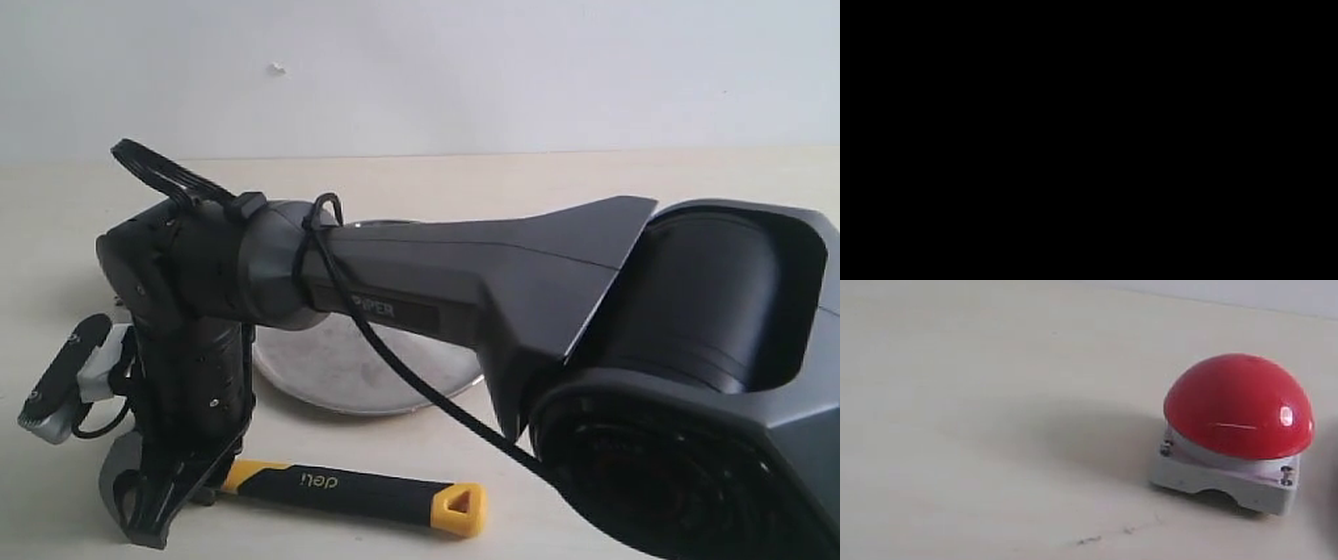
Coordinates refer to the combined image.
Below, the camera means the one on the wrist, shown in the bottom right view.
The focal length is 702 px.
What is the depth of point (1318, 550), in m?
0.41
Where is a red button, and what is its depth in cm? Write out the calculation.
Pixel: (1238, 405)
Opposite edges: (1164, 410), (1308, 447)
Size in pixels = sqrt((1308 - 1164)**2 + (447 - 410)**2) = 149 px
True size ~ 8.7 cm
Distance from the camera = focal length * true size / size in pixels = 702 * 8.7 / 149 = 41.0 cm
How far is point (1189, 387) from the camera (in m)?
0.42
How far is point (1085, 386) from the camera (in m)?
0.53
